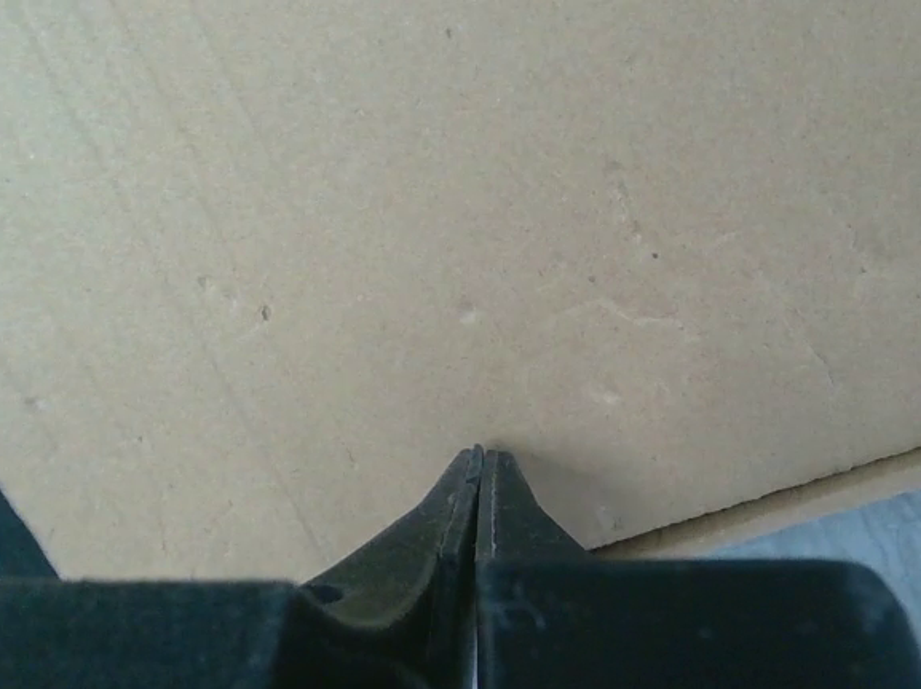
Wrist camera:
Tell me how far the end effector's fingertips are from the plain brown corrugated cardboard box located at column 701, row 248. (in millimeters) Reply in plain English. Distance from the claw tips to the plain brown corrugated cardboard box located at column 701, row 248 is estimated at 63 millimeters.
